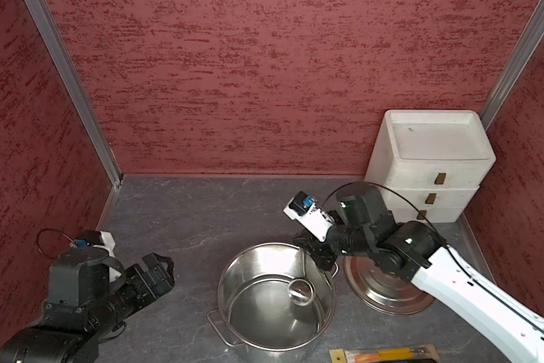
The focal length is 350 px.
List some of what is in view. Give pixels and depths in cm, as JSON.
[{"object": "long metal spoon", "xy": [190, 322], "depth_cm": 90.5}, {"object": "orange packaged tool", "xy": [341, 359], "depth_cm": 83.7}]
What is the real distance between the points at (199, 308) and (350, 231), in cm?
50.0
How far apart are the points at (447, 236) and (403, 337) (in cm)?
38.0
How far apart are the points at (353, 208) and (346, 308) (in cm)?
46.8
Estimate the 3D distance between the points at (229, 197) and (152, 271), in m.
0.646
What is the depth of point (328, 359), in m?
0.842
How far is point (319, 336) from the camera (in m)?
0.712
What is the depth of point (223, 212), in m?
1.132
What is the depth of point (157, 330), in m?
0.881
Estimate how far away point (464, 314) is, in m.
0.478
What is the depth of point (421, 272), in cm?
49.1
